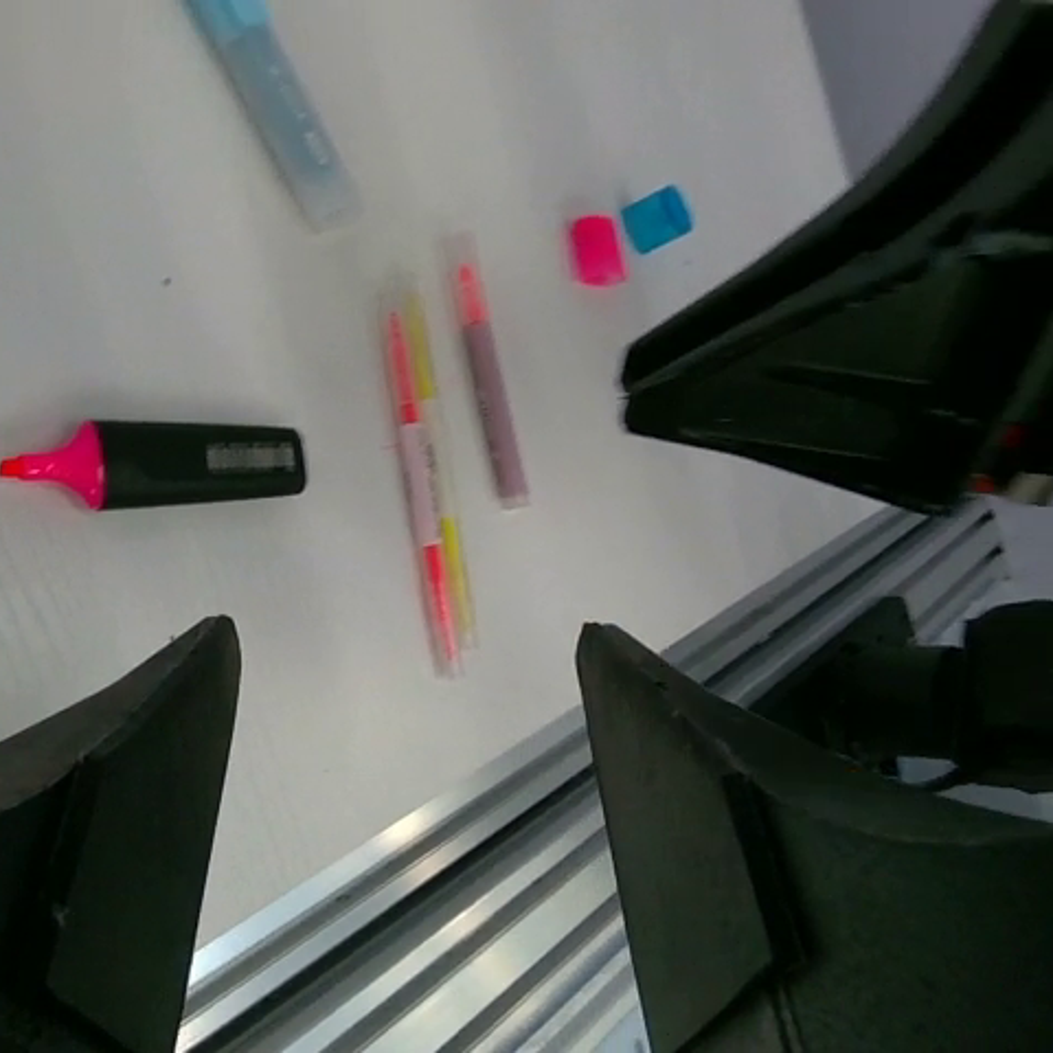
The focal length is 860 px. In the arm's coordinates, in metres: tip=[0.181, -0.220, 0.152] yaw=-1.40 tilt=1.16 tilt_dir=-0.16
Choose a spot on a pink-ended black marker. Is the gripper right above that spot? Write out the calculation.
Pink-ended black marker: pixel (119, 466)
Where the gripper would land: (132, 663)
Gap right in the picture ≈ -0.013 m
Gap up in the picture ≈ 0.057 m
Picture right, in the arm's axes = (cos(yaw), sin(yaw)) = (cos(-1.40), sin(-1.40)) = (0.170, -0.985)
Picture up, in the arm's axes = (-sin(yaw), cos(yaw)) = (0.985, 0.170)
Move = gap right × picture right + gap up × picture up = -0.013 × (0.170, -0.985) + 0.057 × (0.985, 0.170) = (0.054, 0.022) m
Goal = tip + move = (0.181, -0.220) + (0.054, 0.022) = (0.235, -0.198) m
Length of the move = √(0.054² + 0.022²) = 0.058 m
Lined up (within 0.02 m)? 0.058 ≥ 0.02, so no
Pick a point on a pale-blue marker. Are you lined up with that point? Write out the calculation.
Pale-blue marker: pixel (264, 77)
Where the gripper would land: (132, 663)
Gap right in the picture ≈ 0.028 m
Gap up in the picture ≈ 0.211 m
Picture right, in the arm's axes = (cos(yaw), sin(yaw)) = (cos(-1.40), sin(-1.40)) = (0.170, -0.985)
Picture up, in the arm's axes = (-sin(yaw), cos(yaw)) = (0.985, 0.170)
Move = gap right × picture right + gap up × picture up = 0.028 × (0.170, -0.985) + 0.211 × (0.985, 0.170) = (0.213, 0.008) m
Goal = tip + move = (0.181, -0.220) + (0.213, 0.008) = (0.394, -0.212) m
Length of the move = √(0.213² + 0.008²) = 0.213 m
Lined up (within 0.02 m)? 0.213 ≥ 0.02, so no
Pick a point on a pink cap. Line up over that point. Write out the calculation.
Pink cap: pixel (595, 246)
Where the gripper would land: (132, 663)
Gap right in the picture ≈ 0.205 m
Gap up in the picture ≈ 0.205 m
Picture right, in the arm's axes = (cos(yaw), sin(yaw)) = (cos(-1.40), sin(-1.40)) = (0.170, -0.985)
Picture up, in the arm's axes = (-sin(yaw), cos(yaw)) = (0.985, 0.170)
Move = gap right × picture right + gap up × picture up = 0.205 × (0.170, -0.985) + 0.205 × (0.985, 0.170) = (0.237, -0.167) m
Goal = tip + move = (0.181, -0.220) + (0.237, -0.167) = (0.418, -0.387) m
Length of the move = √(0.237² + (-0.167)²) = 0.290 m
Lined up already (within 0.02 m)? 0.290 ≥ 0.02, so no
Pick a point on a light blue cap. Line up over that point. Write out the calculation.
Light blue cap: pixel (654, 220)
Where the gripper would land: (132, 663)
Gap right in the picture ≈ 0.243 m
Gap up in the picture ≈ 0.230 m
Picture right, in the arm's axes = (cos(yaw), sin(yaw)) = (cos(-1.40), sin(-1.40)) = (0.170, -0.985)
Picture up, in the arm's axes = (-sin(yaw), cos(yaw)) = (0.985, 0.170)
Move = gap right × picture right + gap up × picture up = 0.243 × (0.170, -0.985) + 0.230 × (0.985, 0.170) = (0.268, -0.200) m
Goal = tip + move = (0.181, -0.220) + (0.268, -0.200) = (0.449, -0.420) m
Length of the move = √(0.268² + (-0.200)²) = 0.334 m
Lined up already (within 0.02 m)? 0.334 ≥ 0.02, so no
